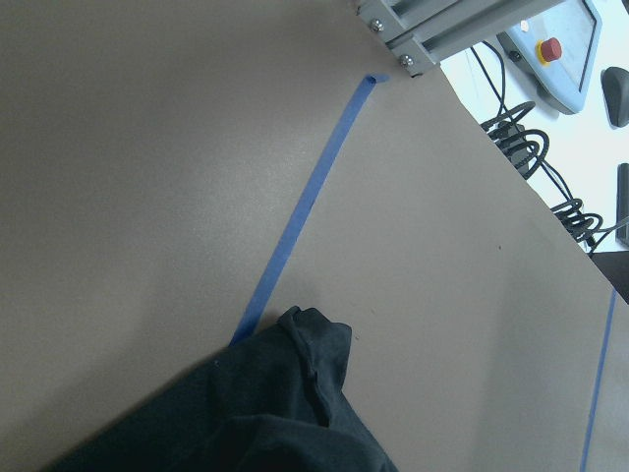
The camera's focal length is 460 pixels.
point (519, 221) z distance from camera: 41.2cm
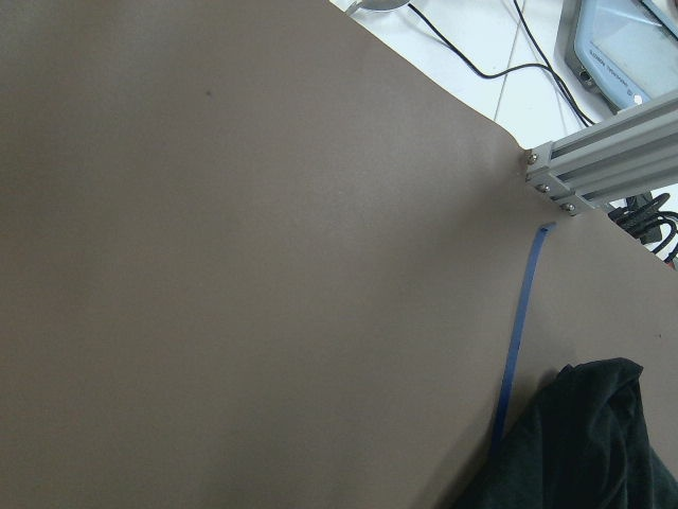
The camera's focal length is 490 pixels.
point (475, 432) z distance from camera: 34.7cm
